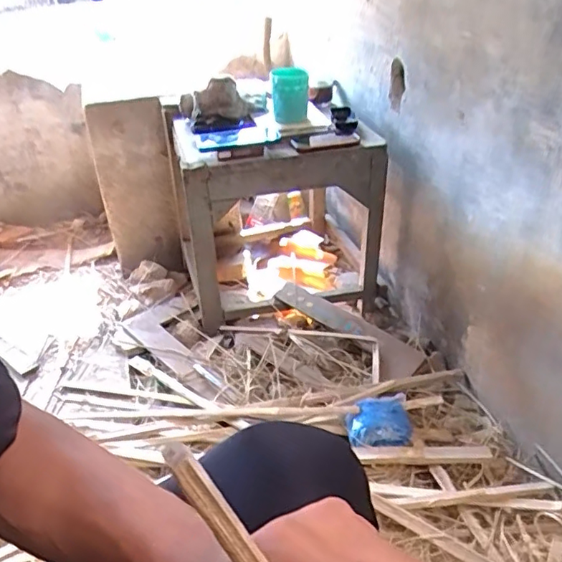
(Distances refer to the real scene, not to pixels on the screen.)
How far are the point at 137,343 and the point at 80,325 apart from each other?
0.227 m

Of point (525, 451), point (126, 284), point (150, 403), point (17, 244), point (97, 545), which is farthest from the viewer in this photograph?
point (17, 244)

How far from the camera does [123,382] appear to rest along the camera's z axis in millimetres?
1216

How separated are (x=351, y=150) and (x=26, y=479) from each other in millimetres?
1006

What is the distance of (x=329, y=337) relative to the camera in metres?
1.281

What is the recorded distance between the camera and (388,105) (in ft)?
4.236

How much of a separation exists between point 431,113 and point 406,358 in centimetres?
50.9

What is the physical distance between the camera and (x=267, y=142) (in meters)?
1.216

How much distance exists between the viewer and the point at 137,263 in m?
1.656

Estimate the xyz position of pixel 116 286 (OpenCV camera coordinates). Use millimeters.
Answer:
(-471, 15, 1589)

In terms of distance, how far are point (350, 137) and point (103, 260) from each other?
2.979 ft

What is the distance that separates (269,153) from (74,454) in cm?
92.3

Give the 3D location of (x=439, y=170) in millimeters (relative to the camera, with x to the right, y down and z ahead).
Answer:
(320, -224, 1123)

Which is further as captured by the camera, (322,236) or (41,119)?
(41,119)

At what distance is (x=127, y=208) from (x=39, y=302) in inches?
14.93

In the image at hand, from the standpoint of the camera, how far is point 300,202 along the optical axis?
180.6 cm

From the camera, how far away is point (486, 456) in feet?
3.147

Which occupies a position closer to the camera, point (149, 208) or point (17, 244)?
point (149, 208)

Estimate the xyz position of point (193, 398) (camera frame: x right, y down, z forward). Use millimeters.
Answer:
(-176, 238, 1123)

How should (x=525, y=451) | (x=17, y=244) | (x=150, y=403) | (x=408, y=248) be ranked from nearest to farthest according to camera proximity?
(x=525, y=451) → (x=150, y=403) → (x=408, y=248) → (x=17, y=244)

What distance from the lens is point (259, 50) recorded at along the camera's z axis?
6.196 feet

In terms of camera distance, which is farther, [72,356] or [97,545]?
[72,356]

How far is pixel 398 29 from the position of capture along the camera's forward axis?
1.171m
